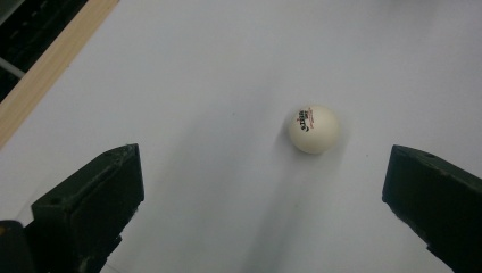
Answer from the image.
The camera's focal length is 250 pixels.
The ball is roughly 4.0 centimetres across.
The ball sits 18.9 centimetres from the camera.
